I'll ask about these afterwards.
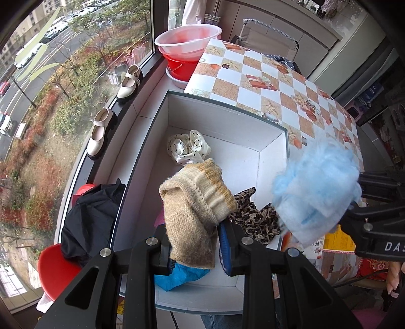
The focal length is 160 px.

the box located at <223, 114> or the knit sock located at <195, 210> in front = the knit sock
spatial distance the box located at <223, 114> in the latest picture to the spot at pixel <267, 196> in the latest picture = 6 inches
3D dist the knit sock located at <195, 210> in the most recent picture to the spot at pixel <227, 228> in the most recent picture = 1 inch
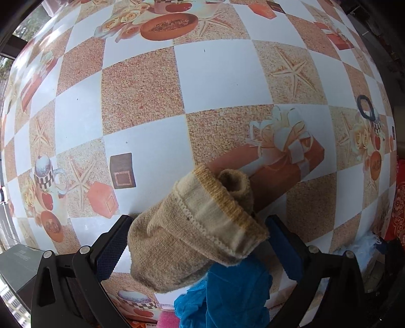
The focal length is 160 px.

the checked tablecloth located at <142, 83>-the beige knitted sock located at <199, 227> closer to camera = the beige knitted sock
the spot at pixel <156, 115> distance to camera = 4 inches
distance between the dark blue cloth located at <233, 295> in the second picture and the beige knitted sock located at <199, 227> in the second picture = 2 inches
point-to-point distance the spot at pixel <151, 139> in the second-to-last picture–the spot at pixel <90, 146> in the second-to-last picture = 23 inches
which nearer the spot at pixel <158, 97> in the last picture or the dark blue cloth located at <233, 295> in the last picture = the dark blue cloth located at <233, 295> in the last picture
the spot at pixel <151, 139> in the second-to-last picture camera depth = 8 inches
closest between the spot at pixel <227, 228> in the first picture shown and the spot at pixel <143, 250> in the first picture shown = the spot at pixel <143, 250> in the first picture shown
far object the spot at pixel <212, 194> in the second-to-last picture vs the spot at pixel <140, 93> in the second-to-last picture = the spot at pixel <140, 93> in the second-to-last picture
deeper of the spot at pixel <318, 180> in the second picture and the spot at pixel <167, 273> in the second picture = the spot at pixel <318, 180> in the second picture
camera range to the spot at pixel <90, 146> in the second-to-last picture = 23 inches
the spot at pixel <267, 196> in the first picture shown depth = 9 inches
